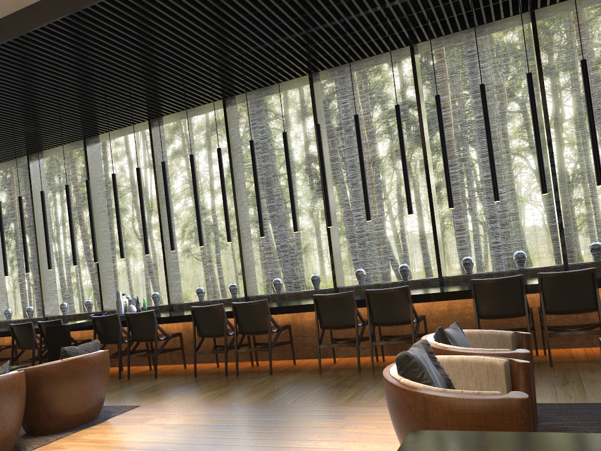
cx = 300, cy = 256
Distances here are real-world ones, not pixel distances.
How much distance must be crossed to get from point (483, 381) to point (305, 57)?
5.62 metres

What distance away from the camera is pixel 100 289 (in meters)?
9.37

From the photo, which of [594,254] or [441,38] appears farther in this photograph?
[441,38]

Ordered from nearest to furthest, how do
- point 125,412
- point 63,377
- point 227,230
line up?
point 63,377, point 125,412, point 227,230

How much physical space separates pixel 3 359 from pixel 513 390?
7877 millimetres

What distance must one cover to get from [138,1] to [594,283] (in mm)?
5064

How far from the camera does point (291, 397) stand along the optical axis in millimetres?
4529

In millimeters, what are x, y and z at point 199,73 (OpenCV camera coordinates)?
(-1405, -2541, 7210)

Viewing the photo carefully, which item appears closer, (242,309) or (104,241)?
(242,309)

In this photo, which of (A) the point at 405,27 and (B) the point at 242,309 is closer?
(B) the point at 242,309

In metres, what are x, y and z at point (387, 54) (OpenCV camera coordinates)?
(1.21, -2.79, 7.19)

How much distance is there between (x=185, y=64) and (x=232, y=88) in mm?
1155

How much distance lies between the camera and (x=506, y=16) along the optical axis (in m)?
6.49

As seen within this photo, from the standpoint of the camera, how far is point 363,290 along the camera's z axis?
7.41m

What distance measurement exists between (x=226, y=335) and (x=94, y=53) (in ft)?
12.0

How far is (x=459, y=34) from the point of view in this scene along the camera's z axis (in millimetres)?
6809

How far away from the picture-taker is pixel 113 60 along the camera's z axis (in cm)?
643

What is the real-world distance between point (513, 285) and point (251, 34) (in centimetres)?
418

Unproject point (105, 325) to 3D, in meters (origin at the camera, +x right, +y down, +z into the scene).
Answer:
(-2.52, 0.90, 6.72)

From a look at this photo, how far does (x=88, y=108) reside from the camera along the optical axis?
316 inches

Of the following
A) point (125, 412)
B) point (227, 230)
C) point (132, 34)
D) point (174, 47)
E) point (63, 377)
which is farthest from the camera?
point (227, 230)

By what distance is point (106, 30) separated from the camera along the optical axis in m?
5.64

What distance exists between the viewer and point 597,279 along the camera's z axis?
4.44m
